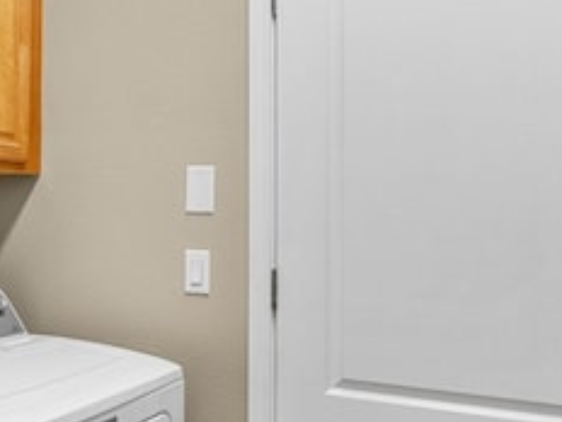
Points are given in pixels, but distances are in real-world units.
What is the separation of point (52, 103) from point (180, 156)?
0.47 meters

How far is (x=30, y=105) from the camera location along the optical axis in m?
2.18

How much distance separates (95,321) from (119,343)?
99mm

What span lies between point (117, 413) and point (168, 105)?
86 cm

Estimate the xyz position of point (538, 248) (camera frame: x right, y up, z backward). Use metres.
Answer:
(0.52, -0.08, -1.82)

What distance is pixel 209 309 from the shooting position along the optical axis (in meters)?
2.07

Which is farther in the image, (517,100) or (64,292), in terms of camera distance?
(64,292)

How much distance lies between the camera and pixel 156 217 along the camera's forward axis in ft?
6.95

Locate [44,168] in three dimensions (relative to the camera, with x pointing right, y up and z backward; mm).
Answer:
(-712, 129, -2238)

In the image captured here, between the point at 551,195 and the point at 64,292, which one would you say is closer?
the point at 551,195

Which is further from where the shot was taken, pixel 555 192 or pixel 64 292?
pixel 64 292

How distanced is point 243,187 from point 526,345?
73 cm

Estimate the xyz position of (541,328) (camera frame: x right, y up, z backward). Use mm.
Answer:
(528, -250, -1817)

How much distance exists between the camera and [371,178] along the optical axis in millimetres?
1925

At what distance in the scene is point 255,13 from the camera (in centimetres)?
199

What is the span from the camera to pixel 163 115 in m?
2.11

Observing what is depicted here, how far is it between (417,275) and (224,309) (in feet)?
1.62

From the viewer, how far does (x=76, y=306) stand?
7.21 ft

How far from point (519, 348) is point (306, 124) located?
69cm

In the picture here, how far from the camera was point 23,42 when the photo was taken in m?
2.15

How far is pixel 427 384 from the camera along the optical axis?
1890 millimetres
